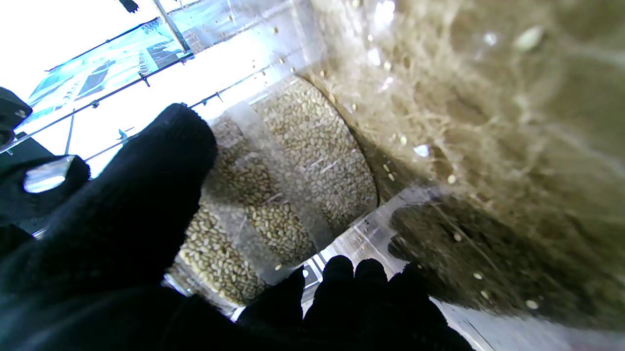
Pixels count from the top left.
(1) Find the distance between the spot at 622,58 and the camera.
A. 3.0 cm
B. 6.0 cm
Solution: A
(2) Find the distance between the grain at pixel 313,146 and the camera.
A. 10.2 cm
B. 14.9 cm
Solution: A
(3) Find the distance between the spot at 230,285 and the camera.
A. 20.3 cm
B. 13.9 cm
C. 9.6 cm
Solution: C
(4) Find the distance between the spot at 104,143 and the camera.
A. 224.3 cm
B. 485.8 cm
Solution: A
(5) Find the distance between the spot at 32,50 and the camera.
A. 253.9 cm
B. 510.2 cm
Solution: A
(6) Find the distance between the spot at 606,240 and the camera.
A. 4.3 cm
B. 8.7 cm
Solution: A
